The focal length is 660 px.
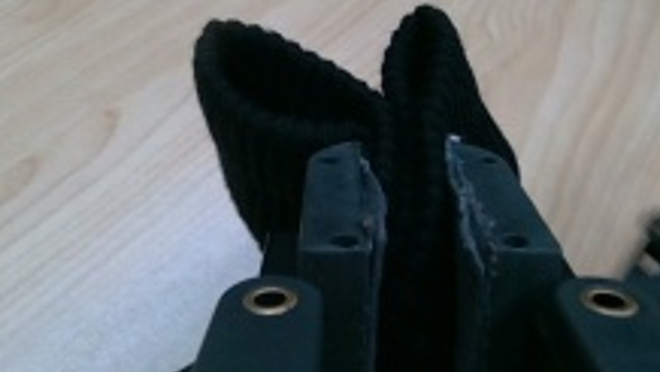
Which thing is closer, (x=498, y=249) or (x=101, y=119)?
(x=498, y=249)

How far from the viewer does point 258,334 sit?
0.213 feet

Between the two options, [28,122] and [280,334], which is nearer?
[280,334]

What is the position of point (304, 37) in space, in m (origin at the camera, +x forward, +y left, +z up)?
(0.287, 0.011, 0.065)

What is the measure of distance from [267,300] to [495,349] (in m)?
0.03

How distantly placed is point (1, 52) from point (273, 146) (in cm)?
19.3

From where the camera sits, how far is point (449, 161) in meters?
0.10

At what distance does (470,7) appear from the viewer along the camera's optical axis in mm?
324

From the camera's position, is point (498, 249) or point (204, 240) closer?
point (498, 249)

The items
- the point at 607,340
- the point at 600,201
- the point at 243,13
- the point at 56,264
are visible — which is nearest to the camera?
the point at 607,340

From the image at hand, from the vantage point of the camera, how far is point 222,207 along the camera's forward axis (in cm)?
22.6

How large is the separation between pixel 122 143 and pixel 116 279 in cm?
5.5

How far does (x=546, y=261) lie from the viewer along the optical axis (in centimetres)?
7.2

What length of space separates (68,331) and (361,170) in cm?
13.2

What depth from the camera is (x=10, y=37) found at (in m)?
0.26

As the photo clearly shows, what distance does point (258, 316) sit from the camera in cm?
6.8

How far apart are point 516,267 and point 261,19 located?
23.7 centimetres

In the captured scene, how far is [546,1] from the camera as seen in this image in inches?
13.40

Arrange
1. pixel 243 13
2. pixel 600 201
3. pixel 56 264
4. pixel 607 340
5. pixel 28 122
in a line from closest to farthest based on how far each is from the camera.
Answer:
pixel 607 340 < pixel 56 264 < pixel 28 122 < pixel 600 201 < pixel 243 13

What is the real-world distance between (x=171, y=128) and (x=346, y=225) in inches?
6.88

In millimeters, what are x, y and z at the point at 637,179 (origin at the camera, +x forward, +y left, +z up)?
(271, -127, 3)

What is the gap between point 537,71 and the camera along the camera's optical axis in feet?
0.99

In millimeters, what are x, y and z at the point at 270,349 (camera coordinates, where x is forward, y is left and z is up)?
(63, 6, -15)
